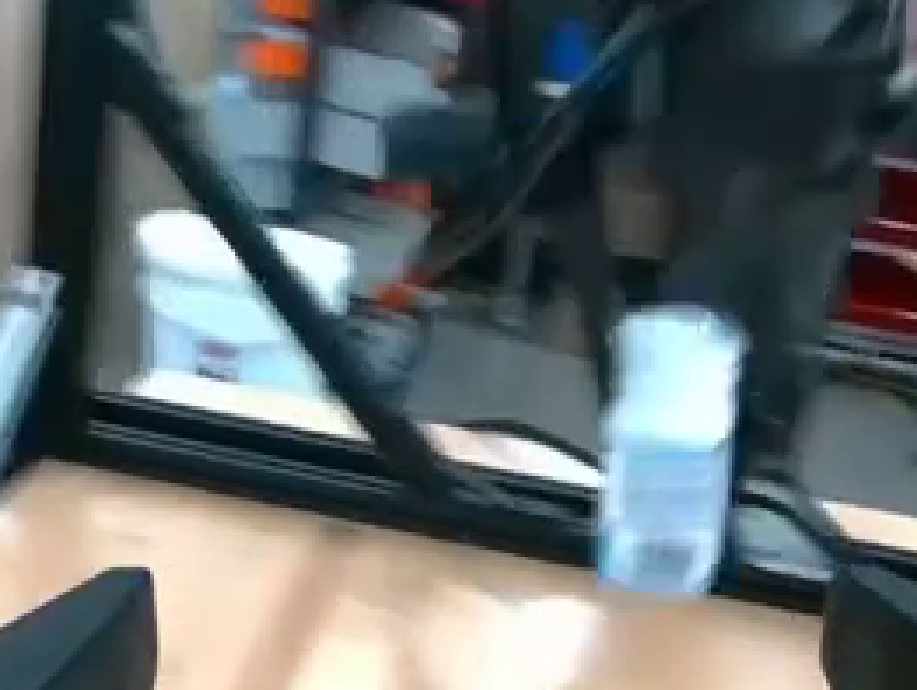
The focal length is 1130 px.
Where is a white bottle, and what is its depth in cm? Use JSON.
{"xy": [666, 432], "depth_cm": 34.9}
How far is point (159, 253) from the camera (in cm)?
222.6
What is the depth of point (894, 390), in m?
3.59
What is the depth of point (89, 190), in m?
0.58
